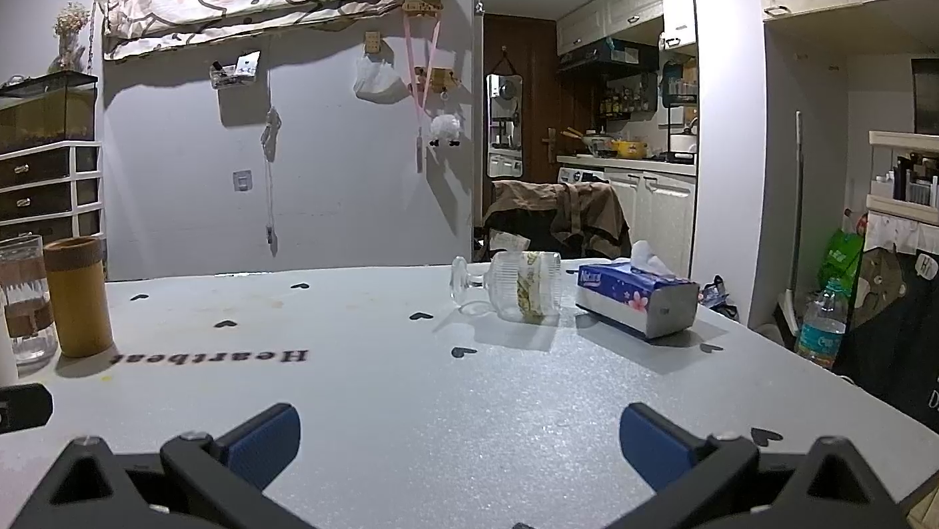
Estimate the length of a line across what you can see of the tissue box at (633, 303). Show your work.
Physical span ≈ 6.0 cm
Opposite edges: (627, 325), (644, 271)
Apparent span = √((644 - 627)² + (325 - 271)²) = 57 px
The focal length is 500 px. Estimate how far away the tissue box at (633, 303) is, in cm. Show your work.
Depth = focal length · physical span / apparent span = 500 · 6.0 / 57 = 52.6 cm
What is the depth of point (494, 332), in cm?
53.2
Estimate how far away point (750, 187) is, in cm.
162.5
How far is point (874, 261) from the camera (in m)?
1.17
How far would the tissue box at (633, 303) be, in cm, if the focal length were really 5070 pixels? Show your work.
Depth = focal length · physical span / apparent span = 5070 · 6.0 / 57 = 533.7 cm
